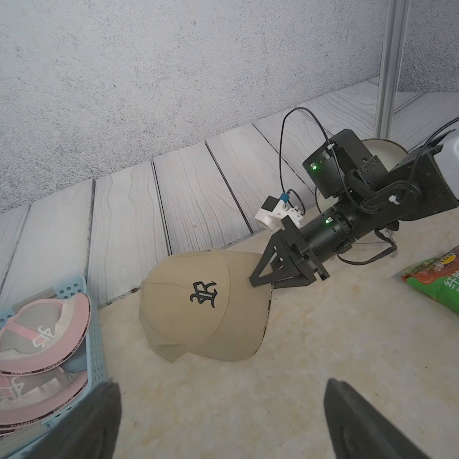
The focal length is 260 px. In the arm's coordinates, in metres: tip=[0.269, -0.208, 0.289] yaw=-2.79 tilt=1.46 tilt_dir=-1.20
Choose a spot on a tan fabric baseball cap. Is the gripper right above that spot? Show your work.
Tan fabric baseball cap: at (196, 306)
Where the gripper would land: below the image
Gap right in the image ≈ -0.063 m
Gap up in the image ≈ 0.231 m
Image right, in the arm's axes = (cos(yaw), sin(yaw)) = (cos(-2.79), sin(-2.79)) = (-0.939, -0.344)
Image up, in the arm's axes = (-sin(yaw), cos(yaw)) = (0.344, -0.939)
Move = gap right × image right + gap up × image up = -0.063 × (-0.939, -0.344) + 0.231 × (0.344, -0.939) = (0.139, -0.195) m
Target = tip + move = (0.269, -0.208) + (0.139, -0.195) = (0.408, -0.403) m
Distance to move = √(0.139² + (-0.195)²) = 0.239 m
Lined up (within 0.02 m)? 0.239 ≥ 0.02, so no
